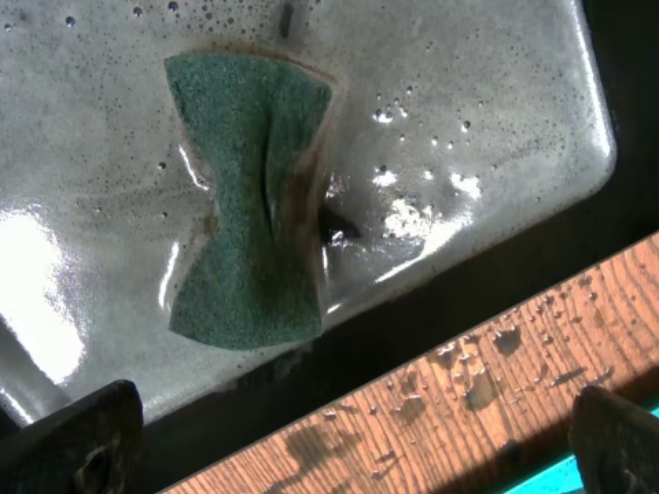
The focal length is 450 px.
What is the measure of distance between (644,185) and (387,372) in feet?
0.390

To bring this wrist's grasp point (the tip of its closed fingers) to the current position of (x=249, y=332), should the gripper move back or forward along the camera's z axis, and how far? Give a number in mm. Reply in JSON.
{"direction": "forward", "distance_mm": 51}

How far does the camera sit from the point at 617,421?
7.5 centimetres

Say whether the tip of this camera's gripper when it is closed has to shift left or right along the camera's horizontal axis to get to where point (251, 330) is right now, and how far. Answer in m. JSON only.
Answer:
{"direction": "left", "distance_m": 0.030}

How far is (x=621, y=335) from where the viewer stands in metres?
0.209

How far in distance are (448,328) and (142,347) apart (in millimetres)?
114

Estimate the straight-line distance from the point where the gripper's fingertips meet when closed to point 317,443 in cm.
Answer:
12.1

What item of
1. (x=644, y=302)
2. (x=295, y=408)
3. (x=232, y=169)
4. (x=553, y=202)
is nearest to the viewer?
(x=232, y=169)

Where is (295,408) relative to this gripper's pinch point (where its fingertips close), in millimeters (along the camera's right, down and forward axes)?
(-16, 21, 57)

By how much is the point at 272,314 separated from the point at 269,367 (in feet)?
0.126

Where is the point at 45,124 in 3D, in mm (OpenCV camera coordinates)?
(-90, -39, 147)

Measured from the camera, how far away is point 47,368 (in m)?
0.170

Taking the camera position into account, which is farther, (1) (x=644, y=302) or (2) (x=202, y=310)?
(1) (x=644, y=302)

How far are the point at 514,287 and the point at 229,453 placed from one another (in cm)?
11.2

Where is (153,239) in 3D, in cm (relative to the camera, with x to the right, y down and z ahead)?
(-6.2, -0.3, 16.2)

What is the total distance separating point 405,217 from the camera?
0.562 ft

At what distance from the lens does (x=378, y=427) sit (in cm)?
20.4

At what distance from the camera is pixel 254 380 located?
0.172m

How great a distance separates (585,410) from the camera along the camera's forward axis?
0.086m

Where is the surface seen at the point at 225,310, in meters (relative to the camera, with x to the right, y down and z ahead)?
(-0.032, 0.020, 0.143)

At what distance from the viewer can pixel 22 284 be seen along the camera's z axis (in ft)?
0.526

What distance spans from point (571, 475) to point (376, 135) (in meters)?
0.205

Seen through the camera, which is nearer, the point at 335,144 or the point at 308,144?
the point at 308,144

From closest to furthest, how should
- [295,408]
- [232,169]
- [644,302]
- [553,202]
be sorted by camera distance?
[232,169] → [295,408] → [553,202] → [644,302]

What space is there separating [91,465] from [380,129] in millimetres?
130

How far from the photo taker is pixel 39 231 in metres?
0.156

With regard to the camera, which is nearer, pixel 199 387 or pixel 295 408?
pixel 295 408
